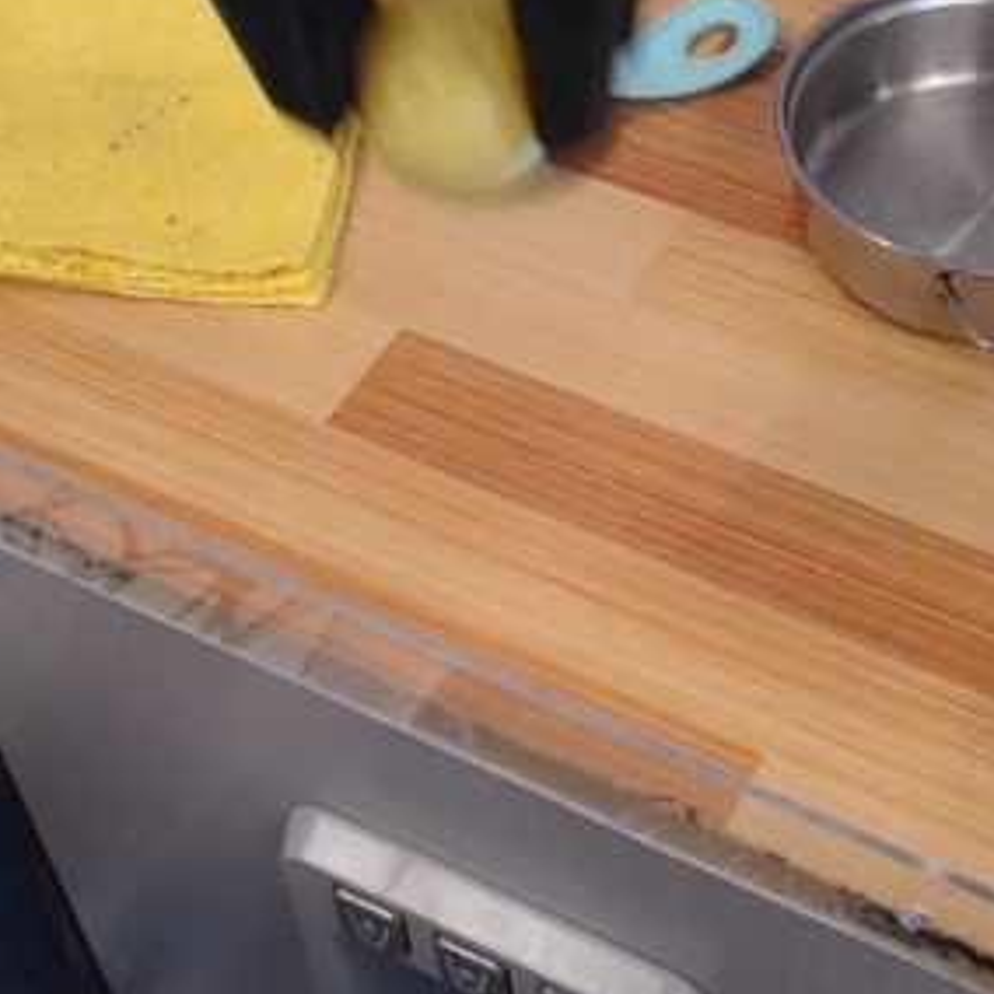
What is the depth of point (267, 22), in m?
0.321
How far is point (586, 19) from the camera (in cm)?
30.9
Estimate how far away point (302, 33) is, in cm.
32.2
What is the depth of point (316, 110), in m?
0.337
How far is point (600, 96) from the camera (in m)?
0.322
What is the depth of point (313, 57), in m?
0.328
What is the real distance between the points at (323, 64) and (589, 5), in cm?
5.1
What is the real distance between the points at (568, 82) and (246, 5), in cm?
4.9
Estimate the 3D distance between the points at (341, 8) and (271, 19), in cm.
2.1
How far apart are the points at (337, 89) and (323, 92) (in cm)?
0.7
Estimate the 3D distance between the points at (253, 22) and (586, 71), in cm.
5.1
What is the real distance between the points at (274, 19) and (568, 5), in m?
0.047
